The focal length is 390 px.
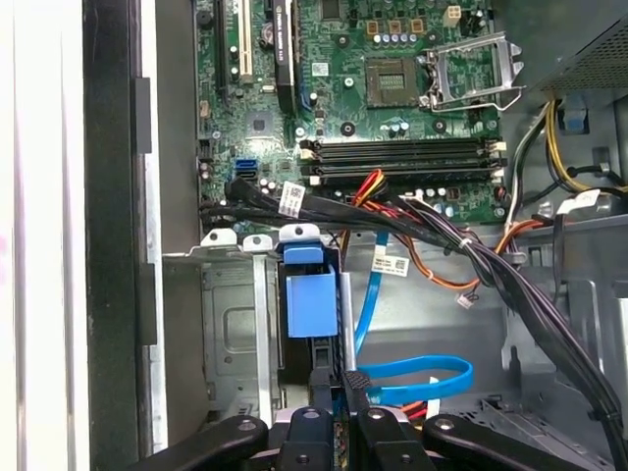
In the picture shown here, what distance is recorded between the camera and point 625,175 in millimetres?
321

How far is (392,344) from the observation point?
319 mm

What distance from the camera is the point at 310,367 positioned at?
16.7 cm

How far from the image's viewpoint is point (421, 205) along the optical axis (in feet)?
0.880

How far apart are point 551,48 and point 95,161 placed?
285 mm

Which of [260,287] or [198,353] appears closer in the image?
[260,287]

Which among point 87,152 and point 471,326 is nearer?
point 87,152

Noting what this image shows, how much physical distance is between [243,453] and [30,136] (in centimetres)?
34.5

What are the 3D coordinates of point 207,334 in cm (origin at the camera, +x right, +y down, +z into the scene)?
(-8.3, 7.6, 31.2)

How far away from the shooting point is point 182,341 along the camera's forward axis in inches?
9.63

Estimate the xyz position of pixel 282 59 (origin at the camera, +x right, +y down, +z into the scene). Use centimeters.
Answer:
(-1.9, -11.4, 24.5)

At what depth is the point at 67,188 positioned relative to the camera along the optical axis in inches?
12.74

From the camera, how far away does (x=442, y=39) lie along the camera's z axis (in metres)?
0.319

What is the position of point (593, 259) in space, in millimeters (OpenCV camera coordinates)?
(161, 11, 221)

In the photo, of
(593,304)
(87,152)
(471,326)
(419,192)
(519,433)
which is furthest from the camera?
(471,326)

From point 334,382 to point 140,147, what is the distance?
0.124m

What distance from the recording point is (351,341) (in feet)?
0.571

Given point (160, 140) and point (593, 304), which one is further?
point (593, 304)

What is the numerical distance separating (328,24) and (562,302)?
0.894ft

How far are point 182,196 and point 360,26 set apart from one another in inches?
8.08

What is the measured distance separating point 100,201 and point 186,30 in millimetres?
199

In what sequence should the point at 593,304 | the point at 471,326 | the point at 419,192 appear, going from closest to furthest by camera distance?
the point at 593,304
the point at 419,192
the point at 471,326

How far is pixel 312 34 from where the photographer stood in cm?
31.8
